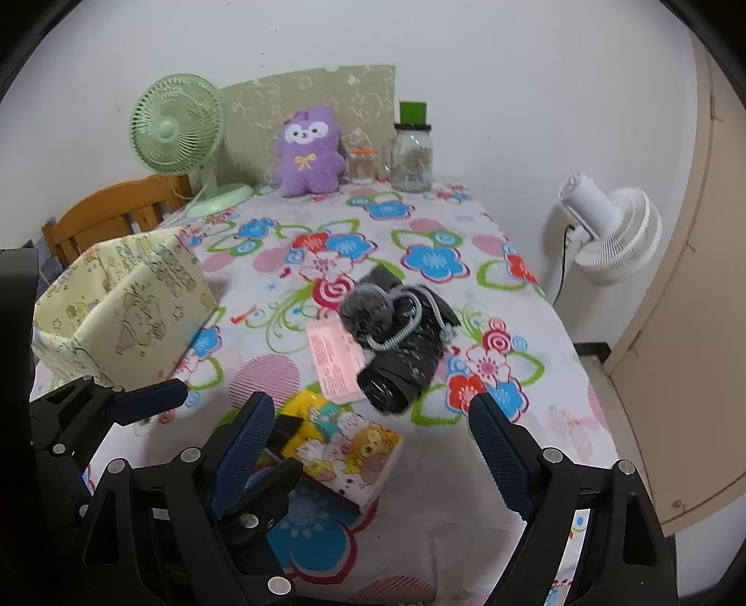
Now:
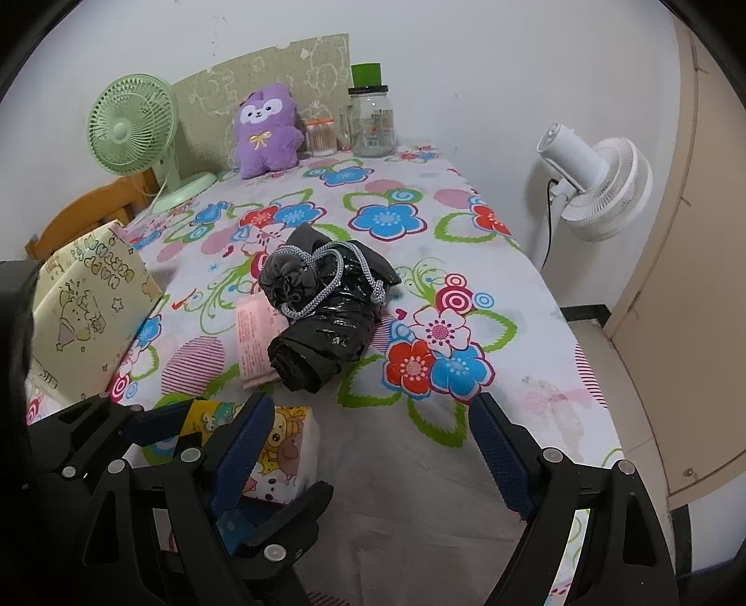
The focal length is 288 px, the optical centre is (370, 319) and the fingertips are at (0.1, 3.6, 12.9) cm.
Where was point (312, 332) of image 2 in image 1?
[399, 364]
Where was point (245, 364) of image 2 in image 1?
[326, 386]
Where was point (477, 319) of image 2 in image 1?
[515, 358]
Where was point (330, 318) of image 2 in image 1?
[410, 352]
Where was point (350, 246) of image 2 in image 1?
[423, 291]
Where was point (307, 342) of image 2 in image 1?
[398, 373]
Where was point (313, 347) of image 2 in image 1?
[402, 376]
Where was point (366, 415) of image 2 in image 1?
[435, 432]
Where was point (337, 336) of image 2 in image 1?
[416, 368]
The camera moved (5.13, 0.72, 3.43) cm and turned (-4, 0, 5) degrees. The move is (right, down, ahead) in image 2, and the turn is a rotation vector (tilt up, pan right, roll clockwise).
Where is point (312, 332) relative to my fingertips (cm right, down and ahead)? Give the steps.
Match in image 1: (399, 364)
Lens distortion: small
Corrected for the turn = (399, 364) rotated by (4, 0, -5) degrees = (402, 341)
Shift in x = 402 - 312 = 90 px
Pixels from centre = 402 - 370 = 32 px
Depth = (focal length * move right - pixels from centre * move ahead) / shift = (288 * 5.13 - 32 * 3.43) / 90 = (1477.44 - 109.76) / 90 = 1367.68 / 90 = 15.2 cm
Right of the camera = (x - centre x) * depth / focal length = (312 - 370) * 15.2 / 288 = -3.1 cm
Down from the camera = (y - centre y) * depth / focal length = (332 - 319) * 15.2 / 288 = 0.7 cm
From the fingertips = (right, down, depth) - fingertips = (-3.1, 0.7, 15.2) - (0.1, 3.6, 12.9) = (-3.2, -2.9, 2.3) cm
If I closed now, would that point be between the fingertips? no
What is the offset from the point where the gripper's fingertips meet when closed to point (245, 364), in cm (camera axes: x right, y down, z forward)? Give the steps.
Match in image 1: (326, 386)
Lens distortion: too large to triangulate
Estimated depth: about 16.7 cm
Right of the camera: about -7.9 cm
Down from the camera: about 2.8 cm
From the fingertips = (right, down, depth) - fingertips = (-7.9, 2.8, 16.7) - (0.1, 3.6, 12.9) = (-8.0, -0.8, 3.8) cm
If I closed now, would that point be between the fingertips? no
